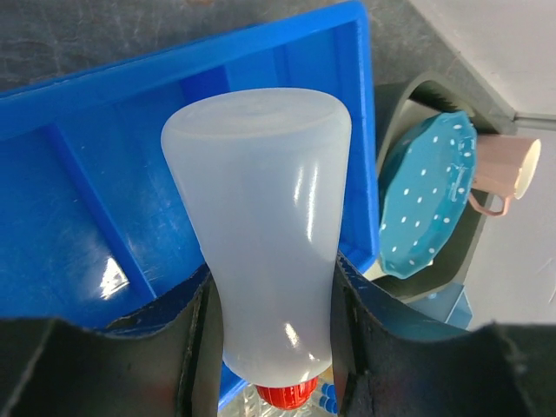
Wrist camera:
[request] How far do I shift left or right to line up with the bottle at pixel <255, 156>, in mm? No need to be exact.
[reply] 5 millimeters to the left
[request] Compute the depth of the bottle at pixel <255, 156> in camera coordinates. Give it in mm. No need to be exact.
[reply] approx. 81 millimeters
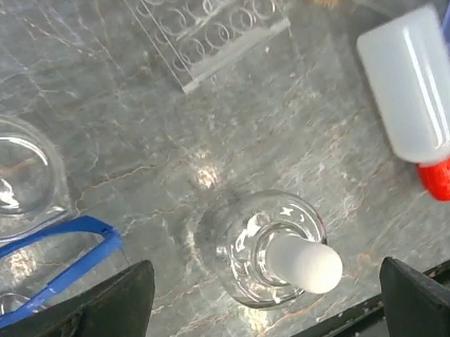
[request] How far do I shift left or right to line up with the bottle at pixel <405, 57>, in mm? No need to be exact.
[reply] 96 millimeters to the right
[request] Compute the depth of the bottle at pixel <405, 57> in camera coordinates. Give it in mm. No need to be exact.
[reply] approx. 290 millimeters
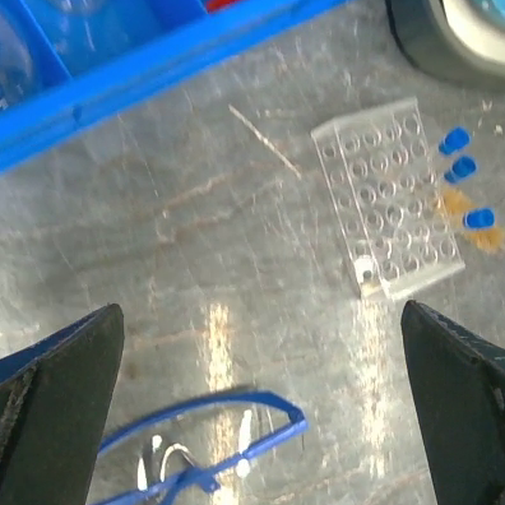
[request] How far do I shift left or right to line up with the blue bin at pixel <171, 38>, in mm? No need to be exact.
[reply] 44 millimeters to the left
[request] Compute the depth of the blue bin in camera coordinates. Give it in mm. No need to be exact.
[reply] approx. 238 millimeters
